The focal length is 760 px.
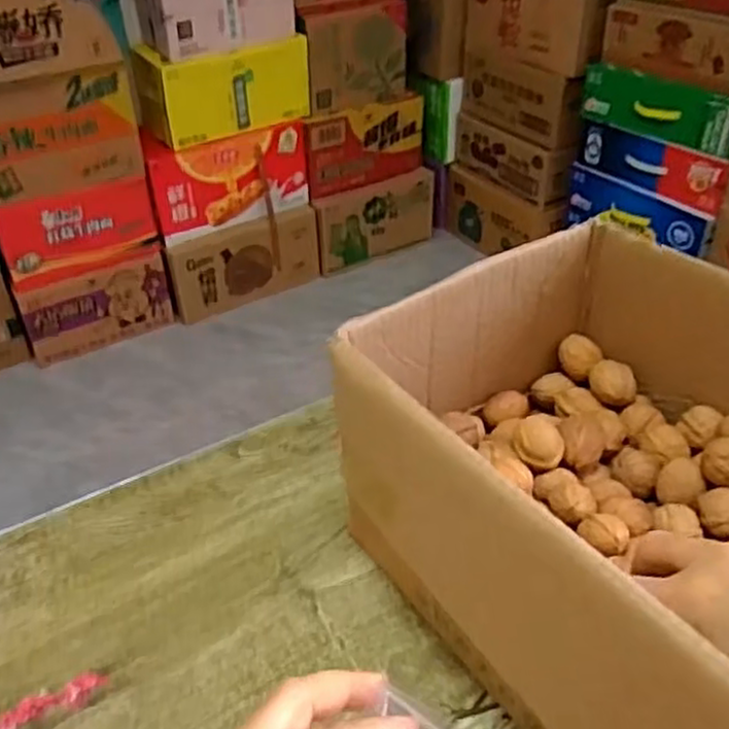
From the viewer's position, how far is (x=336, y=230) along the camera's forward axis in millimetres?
2040

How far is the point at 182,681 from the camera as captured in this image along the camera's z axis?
0.481 meters

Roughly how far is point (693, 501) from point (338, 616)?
24.1cm

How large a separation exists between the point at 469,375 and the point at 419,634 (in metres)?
0.193

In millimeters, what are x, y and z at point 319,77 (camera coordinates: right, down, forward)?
(-113, -704, 1867)

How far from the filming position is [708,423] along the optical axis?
1.764ft

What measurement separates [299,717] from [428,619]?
250mm

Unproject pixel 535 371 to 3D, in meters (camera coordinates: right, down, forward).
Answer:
(0.136, 0.006, 0.620)

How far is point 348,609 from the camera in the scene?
0.524m

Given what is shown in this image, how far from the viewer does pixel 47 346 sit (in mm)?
1785

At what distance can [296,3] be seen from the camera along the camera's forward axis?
68.92 inches

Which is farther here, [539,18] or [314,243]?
[314,243]

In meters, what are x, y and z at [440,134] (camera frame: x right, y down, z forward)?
(0.202, -0.626, 2.095)

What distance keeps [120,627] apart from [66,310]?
1.415 metres

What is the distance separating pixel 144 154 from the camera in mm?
1724

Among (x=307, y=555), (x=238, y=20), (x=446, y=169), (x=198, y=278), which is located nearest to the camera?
(x=307, y=555)

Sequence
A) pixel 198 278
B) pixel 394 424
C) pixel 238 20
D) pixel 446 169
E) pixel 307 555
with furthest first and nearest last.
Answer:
1. pixel 446 169
2. pixel 198 278
3. pixel 238 20
4. pixel 307 555
5. pixel 394 424

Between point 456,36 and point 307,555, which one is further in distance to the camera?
point 456,36

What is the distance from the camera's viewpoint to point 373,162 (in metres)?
2.027

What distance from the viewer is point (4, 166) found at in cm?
157.5

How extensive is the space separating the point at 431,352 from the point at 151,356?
1.462 m

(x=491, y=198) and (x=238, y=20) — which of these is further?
(x=491, y=198)

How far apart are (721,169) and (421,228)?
2.641 ft
